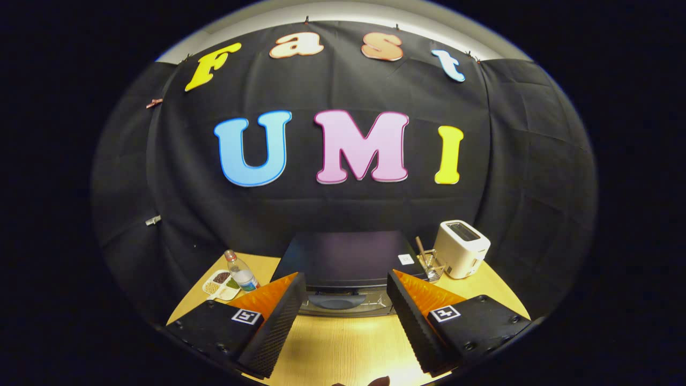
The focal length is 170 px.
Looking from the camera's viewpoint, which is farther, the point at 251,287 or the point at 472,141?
the point at 472,141

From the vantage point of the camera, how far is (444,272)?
0.561 m

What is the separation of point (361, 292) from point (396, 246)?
20.7 cm

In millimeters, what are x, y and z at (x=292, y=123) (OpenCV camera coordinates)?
(-205, -311, 567)

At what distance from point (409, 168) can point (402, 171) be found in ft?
0.112

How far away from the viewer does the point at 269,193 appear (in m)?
0.633

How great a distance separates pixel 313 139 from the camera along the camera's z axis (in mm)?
595

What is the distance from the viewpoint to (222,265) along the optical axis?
0.580 meters

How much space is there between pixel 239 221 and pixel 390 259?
64.4 centimetres

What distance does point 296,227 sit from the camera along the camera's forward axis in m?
0.686

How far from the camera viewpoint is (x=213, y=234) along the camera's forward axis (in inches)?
25.84

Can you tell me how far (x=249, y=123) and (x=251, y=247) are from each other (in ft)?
2.071

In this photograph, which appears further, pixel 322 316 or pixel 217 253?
pixel 217 253

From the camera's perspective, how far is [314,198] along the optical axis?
0.660 metres

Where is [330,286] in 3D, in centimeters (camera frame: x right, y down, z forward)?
(-3.7, 22.6, 32.5)

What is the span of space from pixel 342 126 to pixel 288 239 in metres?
0.578

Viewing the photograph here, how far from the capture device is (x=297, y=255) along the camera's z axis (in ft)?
1.478

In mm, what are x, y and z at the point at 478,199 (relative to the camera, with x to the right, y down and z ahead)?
(727, 21, 754)

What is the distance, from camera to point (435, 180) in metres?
0.695

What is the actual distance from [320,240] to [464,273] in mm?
558
